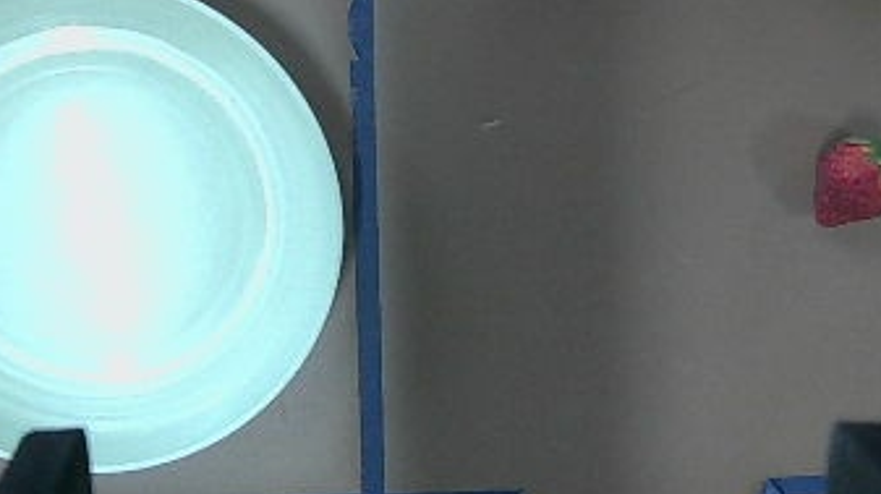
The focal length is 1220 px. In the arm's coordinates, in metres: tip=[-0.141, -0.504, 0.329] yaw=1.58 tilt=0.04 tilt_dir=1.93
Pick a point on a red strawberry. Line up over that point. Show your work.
Red strawberry: at (861, 171)
Going straight down, the gripper lands at: (384, 100)
Gap right in the image ~ 0.180 m
Gap up in the image ~ -0.027 m
Image right, in the arm's axes = (cos(yaw), sin(yaw)) = (cos(1.58), sin(1.58)) = (-0.009, 1.000)
Image up, in the arm's axes = (-sin(yaw), cos(yaw)) = (-1.000, -0.009)
Move = gap right * image right + gap up * image up = 0.180 * (-0.009, 1.000) + (-0.027) * (-1.000, -0.009) = (0.025, 0.180) m
New position = tip + move = (-0.141, -0.504) + (0.025, 0.180) = (-0.116, -0.324) m
Length of the move = sqrt(0.025**2 + 0.180**2) = 0.182 m
Lined up to begin with (within 0.02 m)? 0.182 >= 0.02, so no
